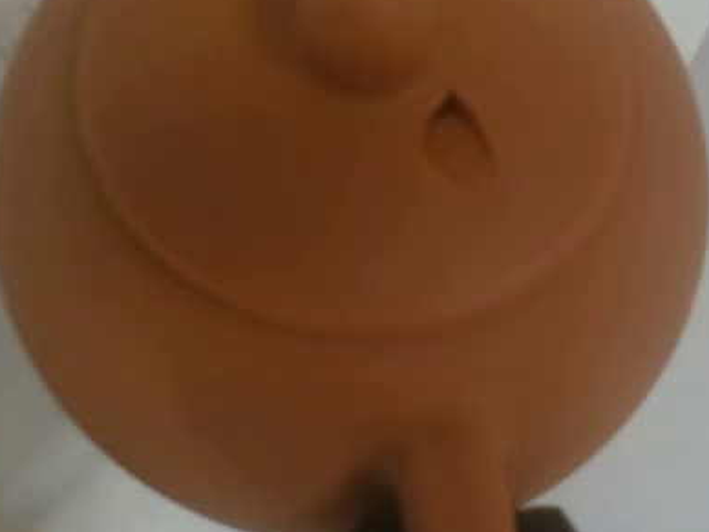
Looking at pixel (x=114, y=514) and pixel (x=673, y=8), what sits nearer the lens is pixel (x=114, y=514).
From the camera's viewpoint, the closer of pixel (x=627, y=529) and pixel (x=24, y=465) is pixel (x=24, y=465).
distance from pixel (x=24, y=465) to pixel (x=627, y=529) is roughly 30 cm
